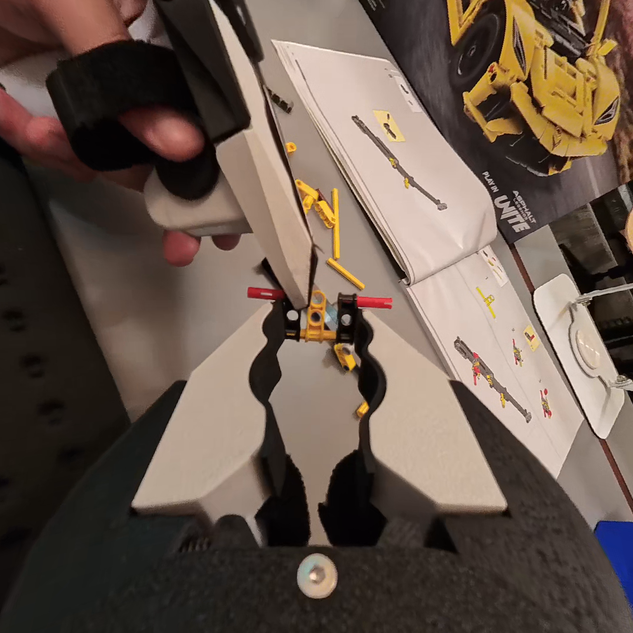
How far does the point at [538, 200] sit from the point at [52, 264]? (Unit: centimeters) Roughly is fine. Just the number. 49
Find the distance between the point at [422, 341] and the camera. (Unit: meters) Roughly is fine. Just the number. 0.31
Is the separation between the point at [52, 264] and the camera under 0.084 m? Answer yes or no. no
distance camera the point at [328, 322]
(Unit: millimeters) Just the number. 250
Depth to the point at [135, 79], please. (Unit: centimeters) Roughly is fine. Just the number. 11
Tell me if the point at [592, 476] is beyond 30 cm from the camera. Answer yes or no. yes
